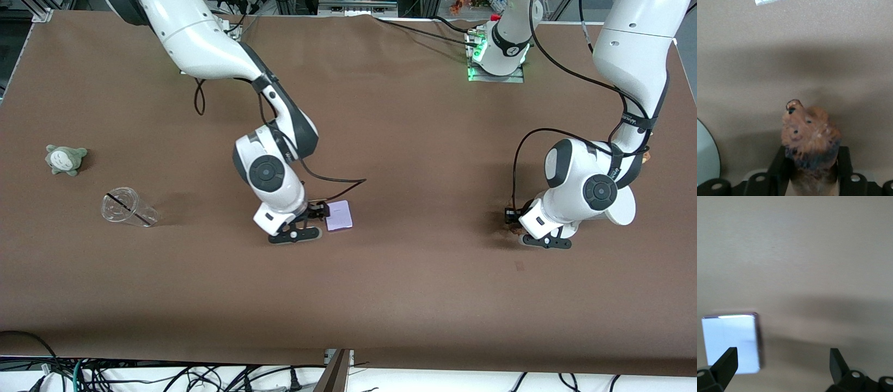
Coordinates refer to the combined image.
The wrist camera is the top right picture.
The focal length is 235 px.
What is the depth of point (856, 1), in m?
0.176
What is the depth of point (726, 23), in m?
0.175
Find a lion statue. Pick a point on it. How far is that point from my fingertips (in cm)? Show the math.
Where the fingertips would meet: pixel (813, 160), depth ~ 16.4 cm
Lion statue: pixel (810, 136), depth ~ 13.3 cm
Forward = object depth - fingertip depth = 13.3 - 16.4 = -3.1 cm
Right of the fingertips ~ 0.0 cm
Down from the fingertips ~ -2.6 cm
Distance = sqrt(forward**2 + right**2 + down**2) = sqrt((-3.1)**2 + 0.0**2 + (-2.6)**2) = 4.0 cm
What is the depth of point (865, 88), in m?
0.190
